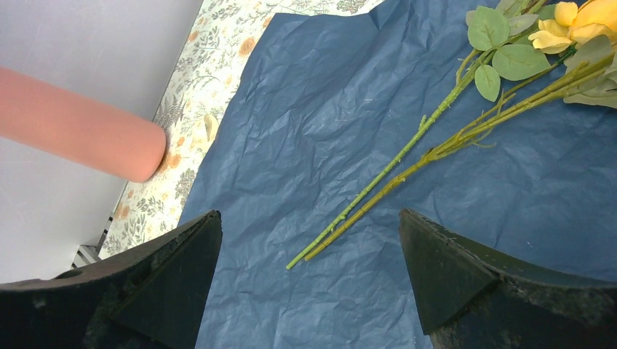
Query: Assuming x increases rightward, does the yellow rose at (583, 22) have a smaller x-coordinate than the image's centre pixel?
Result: no
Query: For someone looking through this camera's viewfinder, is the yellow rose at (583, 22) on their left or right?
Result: right
